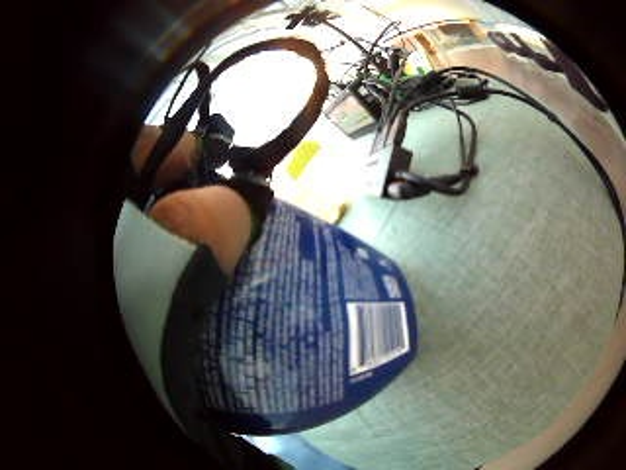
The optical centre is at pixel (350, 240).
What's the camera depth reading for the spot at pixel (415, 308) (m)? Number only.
0.087
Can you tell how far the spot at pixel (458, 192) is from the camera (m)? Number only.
0.082
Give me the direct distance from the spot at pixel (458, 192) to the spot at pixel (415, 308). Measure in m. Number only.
0.082
